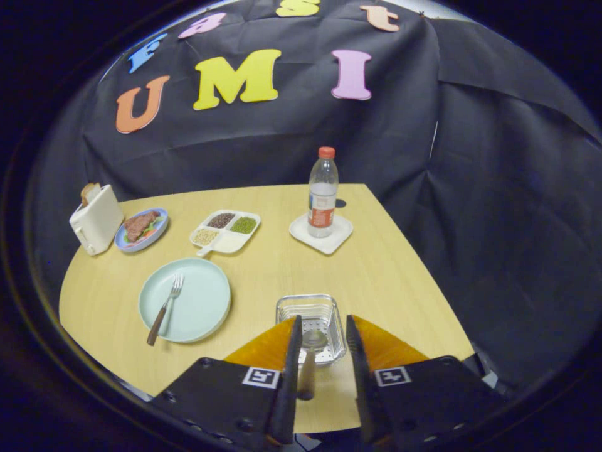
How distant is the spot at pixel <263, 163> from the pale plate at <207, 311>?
The distance is about 69.4 centimetres.
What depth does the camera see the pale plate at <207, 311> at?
It's roughly 30.1 centimetres from the lens.
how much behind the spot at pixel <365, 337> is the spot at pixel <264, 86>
It's 51.1 centimetres farther away.
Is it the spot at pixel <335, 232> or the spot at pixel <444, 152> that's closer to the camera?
The spot at pixel <335, 232> is closer.
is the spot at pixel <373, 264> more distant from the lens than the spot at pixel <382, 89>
no
